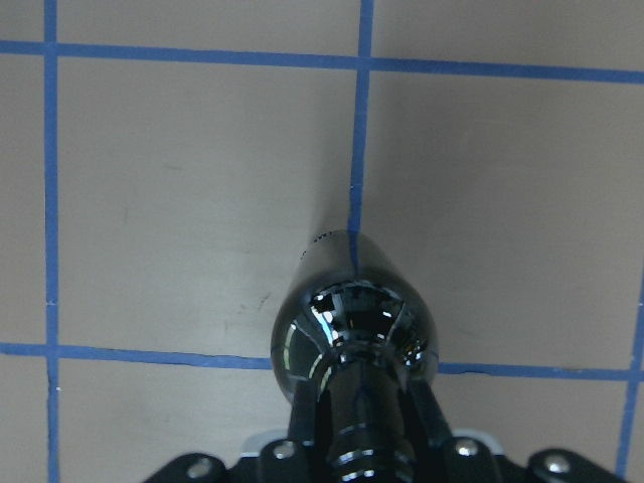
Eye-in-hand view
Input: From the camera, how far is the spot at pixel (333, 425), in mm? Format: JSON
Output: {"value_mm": 131}
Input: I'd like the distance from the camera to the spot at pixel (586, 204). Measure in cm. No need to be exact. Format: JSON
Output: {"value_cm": 37}
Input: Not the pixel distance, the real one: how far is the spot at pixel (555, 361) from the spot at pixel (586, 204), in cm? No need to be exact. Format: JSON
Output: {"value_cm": 13}
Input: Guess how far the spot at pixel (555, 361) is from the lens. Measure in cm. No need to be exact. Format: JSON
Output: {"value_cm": 38}
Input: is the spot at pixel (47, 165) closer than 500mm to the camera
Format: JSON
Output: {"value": true}
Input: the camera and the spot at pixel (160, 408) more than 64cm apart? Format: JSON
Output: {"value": false}
